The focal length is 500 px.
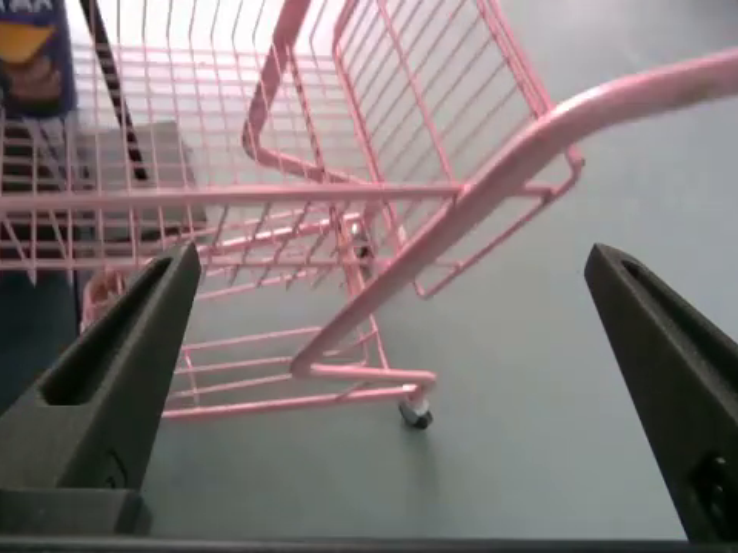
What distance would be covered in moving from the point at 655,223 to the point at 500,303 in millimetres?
569

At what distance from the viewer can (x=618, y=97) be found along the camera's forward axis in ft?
0.927

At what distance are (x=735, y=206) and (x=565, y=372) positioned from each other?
83.9 centimetres

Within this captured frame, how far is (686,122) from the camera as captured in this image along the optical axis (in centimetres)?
163.8

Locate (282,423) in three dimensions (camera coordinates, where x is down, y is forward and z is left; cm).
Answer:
(28.0, 95.4, 16.6)

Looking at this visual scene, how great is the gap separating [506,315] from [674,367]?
3.647 ft

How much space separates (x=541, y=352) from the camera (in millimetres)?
1148

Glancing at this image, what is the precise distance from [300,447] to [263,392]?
0.408ft

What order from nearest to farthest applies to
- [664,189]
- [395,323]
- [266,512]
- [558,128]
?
[558,128] < [266,512] < [395,323] < [664,189]

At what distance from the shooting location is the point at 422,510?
37.28 inches

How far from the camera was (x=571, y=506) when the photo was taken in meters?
1.017

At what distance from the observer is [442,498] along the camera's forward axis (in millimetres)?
965

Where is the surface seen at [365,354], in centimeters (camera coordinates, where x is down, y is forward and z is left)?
(15.5, 99.5, 0.9)

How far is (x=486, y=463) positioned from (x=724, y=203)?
110.3 centimetres

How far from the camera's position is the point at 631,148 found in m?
1.521

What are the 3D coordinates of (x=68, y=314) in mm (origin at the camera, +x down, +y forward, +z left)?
(65, 843, 512)

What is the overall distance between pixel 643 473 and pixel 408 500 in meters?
0.520

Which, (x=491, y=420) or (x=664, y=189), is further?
(x=664, y=189)

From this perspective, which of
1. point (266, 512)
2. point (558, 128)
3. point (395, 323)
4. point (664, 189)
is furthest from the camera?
point (664, 189)

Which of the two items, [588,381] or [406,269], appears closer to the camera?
[406,269]

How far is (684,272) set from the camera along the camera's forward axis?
4.435 feet

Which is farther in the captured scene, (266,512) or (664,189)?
(664,189)

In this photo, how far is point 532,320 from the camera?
1178mm
